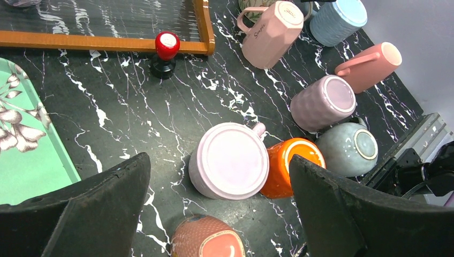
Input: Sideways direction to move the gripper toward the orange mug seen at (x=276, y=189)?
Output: right
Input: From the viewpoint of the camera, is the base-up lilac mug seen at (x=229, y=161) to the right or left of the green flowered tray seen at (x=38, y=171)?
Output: right
